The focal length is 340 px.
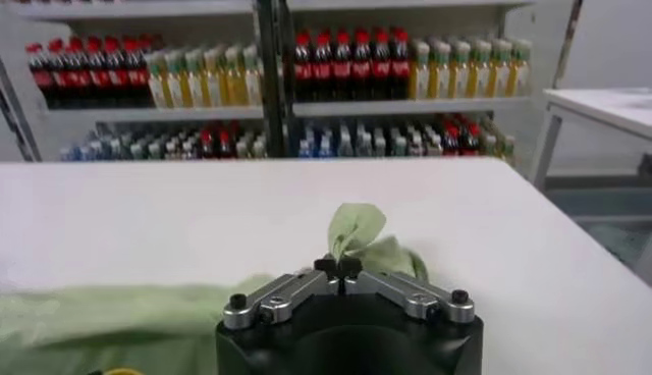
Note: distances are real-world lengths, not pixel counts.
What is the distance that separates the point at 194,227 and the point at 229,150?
973 mm

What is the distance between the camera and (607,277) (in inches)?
12.73

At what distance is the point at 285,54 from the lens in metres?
1.165

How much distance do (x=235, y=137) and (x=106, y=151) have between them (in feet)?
1.713

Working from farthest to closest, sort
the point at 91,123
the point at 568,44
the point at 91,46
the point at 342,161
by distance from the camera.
1. the point at 91,123
2. the point at 91,46
3. the point at 568,44
4. the point at 342,161

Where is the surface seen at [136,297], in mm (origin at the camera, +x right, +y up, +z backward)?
(-172, -93, -298)

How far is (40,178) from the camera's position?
0.549 metres

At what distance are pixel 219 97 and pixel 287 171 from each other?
85.0cm

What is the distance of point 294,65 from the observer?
120.9cm

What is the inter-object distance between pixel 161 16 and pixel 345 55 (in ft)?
2.695

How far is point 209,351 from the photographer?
0.269m

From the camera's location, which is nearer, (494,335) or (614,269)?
(494,335)

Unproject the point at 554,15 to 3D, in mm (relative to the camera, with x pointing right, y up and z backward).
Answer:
(736, 575, -1097)

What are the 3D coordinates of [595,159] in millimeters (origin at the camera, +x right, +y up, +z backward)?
(1572, 190, -1982)

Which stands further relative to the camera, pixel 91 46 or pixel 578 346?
pixel 91 46

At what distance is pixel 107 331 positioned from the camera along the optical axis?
0.254 metres

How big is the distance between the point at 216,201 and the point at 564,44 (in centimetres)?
118.4

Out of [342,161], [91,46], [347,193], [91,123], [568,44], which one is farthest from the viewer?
[91,123]

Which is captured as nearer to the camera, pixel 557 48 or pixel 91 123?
pixel 557 48

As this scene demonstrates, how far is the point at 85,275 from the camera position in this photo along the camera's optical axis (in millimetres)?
341

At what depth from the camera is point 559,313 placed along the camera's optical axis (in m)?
0.287

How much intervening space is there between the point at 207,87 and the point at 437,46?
849mm

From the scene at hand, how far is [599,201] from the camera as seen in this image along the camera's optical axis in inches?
75.53
